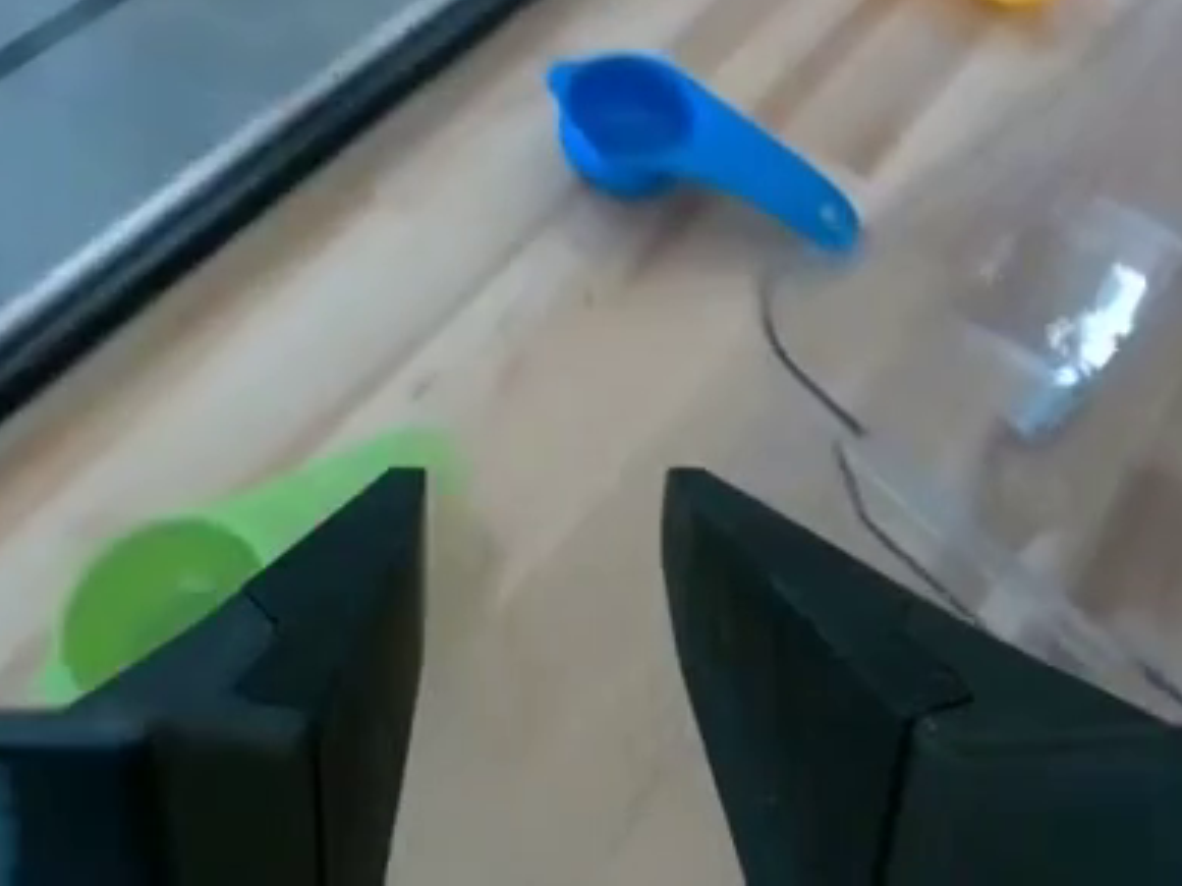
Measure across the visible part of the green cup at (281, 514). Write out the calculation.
Actual span: about 14.0 cm
Endpoints: (51, 645), (428, 431)
Apparent span = sqrt((428 - 51)^2 + (645 - 431)^2) = 434 px
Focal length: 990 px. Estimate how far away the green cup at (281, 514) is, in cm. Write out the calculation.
Distance from the camera = focal length * actual span / apparent span = 990 * 14.0 / 434 = 31.9 cm
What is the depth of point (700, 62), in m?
0.468
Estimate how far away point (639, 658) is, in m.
0.311
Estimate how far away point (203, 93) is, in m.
1.722
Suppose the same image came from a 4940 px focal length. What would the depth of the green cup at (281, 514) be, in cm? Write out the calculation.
Distance from the camera = focal length * actual span / apparent span = 4940 * 14.0 / 434 = 159.4 cm
